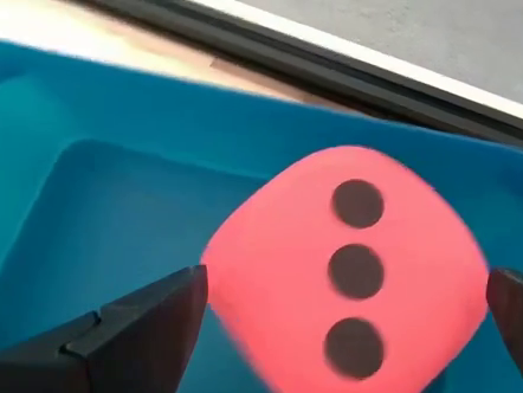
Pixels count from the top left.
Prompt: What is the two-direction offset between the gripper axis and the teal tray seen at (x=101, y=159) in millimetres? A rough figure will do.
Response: left by 133 mm, then up by 8 mm

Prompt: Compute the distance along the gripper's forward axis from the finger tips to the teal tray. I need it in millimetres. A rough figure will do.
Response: approx. 122 mm

